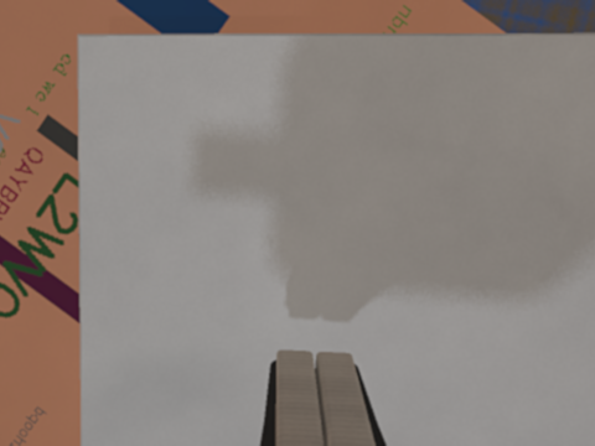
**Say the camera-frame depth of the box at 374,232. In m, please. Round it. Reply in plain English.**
The distance between the lens and the box at 374,232 is 0.13 m.

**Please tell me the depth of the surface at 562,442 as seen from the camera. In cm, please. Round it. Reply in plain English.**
The z-distance from the camera to the surface at 562,442 is 14 cm.

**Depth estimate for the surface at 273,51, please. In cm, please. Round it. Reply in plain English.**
Relative to the camera, the surface at 273,51 sits at a depth of 13 cm.

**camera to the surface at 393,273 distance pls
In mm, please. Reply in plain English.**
From the viewpoint of this photo, the surface at 393,273 is 134 mm away.

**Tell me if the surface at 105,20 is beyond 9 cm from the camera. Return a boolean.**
True

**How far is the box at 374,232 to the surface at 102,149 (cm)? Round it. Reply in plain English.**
The estimated distance from the surface at 102,149 to the box at 374,232 is 7 cm.

